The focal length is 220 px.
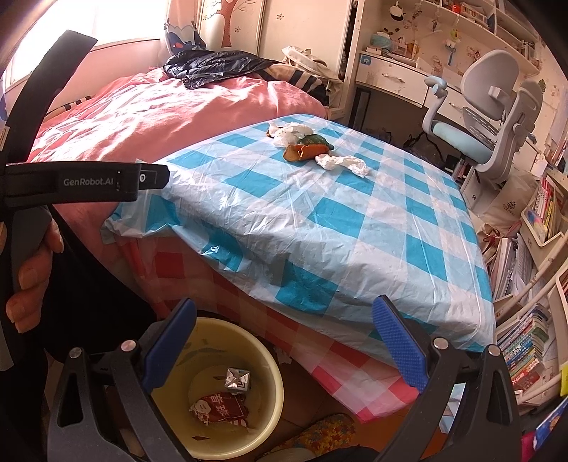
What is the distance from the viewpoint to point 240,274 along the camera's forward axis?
244mm

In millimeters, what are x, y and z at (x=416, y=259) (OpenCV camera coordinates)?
(135, 21, 193)

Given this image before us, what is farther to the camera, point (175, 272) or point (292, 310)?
point (175, 272)

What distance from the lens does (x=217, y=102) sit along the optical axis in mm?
413

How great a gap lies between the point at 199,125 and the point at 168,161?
5.50 inches

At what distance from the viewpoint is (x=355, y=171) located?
1.041ft

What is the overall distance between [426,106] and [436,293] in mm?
1185

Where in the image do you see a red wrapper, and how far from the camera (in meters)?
(220, 409), 0.355 meters

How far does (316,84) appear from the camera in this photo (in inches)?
28.70

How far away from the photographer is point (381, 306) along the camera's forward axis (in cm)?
9.7

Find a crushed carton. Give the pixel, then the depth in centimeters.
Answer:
(238, 380), 33.5 centimeters

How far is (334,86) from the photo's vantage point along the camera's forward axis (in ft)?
3.038

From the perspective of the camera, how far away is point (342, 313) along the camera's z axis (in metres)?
0.194

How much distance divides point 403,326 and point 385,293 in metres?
0.100

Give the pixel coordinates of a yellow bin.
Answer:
(263, 398)

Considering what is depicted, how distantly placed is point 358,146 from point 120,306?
1.856 ft

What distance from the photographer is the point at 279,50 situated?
0.989 m

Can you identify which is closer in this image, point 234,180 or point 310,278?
point 310,278

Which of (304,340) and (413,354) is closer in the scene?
(413,354)

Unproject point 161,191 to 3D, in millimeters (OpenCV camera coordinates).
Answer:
(-170, -65, 264)
